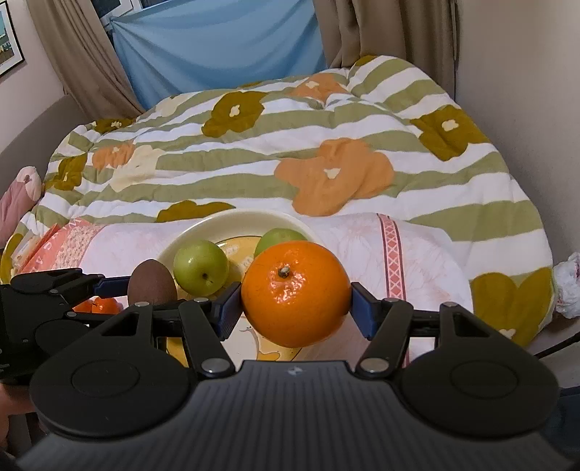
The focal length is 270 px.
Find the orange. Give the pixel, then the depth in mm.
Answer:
(295, 294), 112 mm

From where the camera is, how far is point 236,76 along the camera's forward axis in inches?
49.85

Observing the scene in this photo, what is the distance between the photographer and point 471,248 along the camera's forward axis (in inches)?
15.79

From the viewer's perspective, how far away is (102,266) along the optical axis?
0.318 meters

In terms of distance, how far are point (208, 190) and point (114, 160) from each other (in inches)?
22.74

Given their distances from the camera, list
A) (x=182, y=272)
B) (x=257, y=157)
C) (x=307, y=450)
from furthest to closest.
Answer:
(x=257, y=157) → (x=182, y=272) → (x=307, y=450)

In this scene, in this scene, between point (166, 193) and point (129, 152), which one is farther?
point (129, 152)

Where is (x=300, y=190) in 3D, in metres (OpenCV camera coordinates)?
(0.014, -0.076, 0.596)

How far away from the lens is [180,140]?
873 mm

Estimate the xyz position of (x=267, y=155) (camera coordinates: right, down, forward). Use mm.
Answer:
(-69, -184, 705)

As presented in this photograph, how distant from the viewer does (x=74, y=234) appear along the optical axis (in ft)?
1.282

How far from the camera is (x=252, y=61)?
3.950ft

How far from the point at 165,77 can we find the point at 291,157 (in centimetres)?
114.7

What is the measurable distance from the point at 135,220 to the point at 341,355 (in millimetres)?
695

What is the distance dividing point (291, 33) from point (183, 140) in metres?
0.779

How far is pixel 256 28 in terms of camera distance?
42.10 inches

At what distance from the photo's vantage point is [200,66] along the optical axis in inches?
47.99

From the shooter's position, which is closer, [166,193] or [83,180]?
[166,193]
